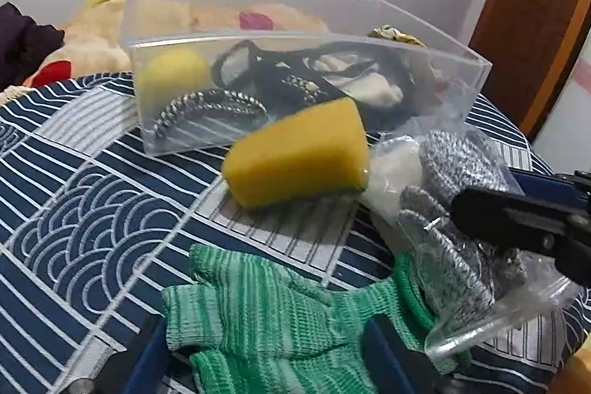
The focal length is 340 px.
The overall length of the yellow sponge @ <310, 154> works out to 65 mm.
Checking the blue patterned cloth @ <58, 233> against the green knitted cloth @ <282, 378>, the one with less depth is the green knitted cloth.
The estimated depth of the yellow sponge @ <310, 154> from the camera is 136 mm.
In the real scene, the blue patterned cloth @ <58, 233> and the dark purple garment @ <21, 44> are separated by 560 mm, point to point.
